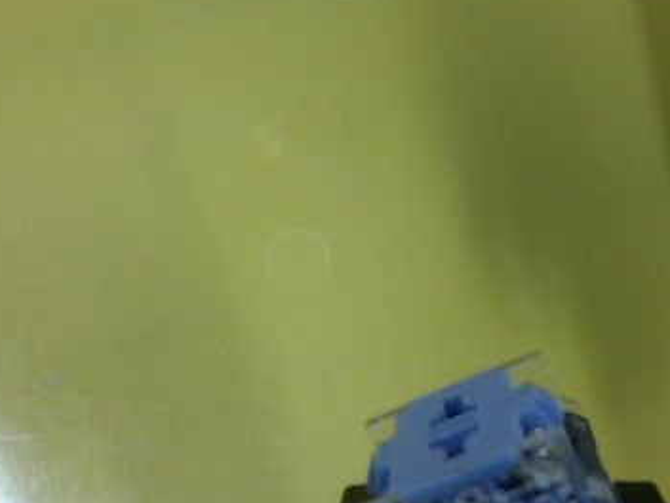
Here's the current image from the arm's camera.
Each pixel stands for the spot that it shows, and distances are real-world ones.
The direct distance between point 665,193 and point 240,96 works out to 10.7 cm.
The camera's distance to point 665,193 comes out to 21.5 cm.
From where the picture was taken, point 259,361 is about 22.2 cm away.
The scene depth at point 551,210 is 21.6 cm.
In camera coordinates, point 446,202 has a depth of 21.6 cm.
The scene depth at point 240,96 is 21.4 cm.
